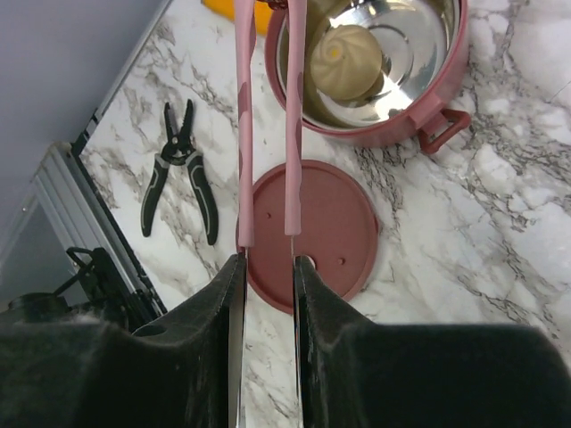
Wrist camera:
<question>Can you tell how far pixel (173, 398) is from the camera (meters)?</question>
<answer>0.051 m</answer>
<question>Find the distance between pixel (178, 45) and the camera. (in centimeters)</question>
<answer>41.0 cm</answer>
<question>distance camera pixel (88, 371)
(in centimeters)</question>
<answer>3.1 cm</answer>
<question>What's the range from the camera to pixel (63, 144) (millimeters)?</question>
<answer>544 mm</answer>
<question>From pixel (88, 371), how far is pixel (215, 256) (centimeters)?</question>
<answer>37.1 cm</answer>
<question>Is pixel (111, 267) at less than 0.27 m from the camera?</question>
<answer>No</answer>
